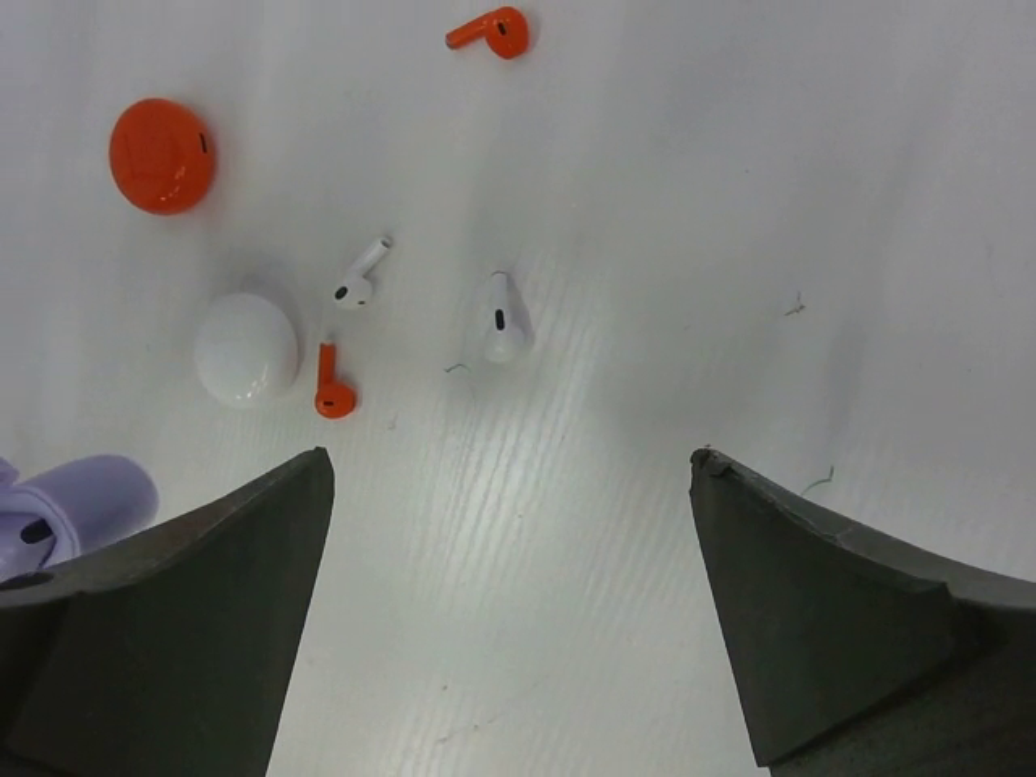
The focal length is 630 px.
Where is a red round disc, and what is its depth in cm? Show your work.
Location: (164, 157)
Opposite edges: (162, 99), (162, 214)
Size in the image = 214 − 99 = 115 px
True size ≈ 4.8 cm
Distance from the camera = focal length × true size ÷ size in the image = 630 × 4.8 ÷ 115 = 26.3 cm
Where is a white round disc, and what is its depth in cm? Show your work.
Location: (248, 347)
Opposite edges: (246, 293), (246, 407)
Size in the image = 407 − 293 = 114 px
True size ≈ 4.8 cm
Distance from the camera = focal length × true size ÷ size in the image = 630 × 4.8 ÷ 114 = 26.5 cm
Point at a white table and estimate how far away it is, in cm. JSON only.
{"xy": [680, 195], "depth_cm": 21.4}
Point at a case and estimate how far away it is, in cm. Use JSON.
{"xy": [65, 504], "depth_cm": 11.9}
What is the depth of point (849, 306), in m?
0.200
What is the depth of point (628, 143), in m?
0.218
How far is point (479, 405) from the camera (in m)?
0.248
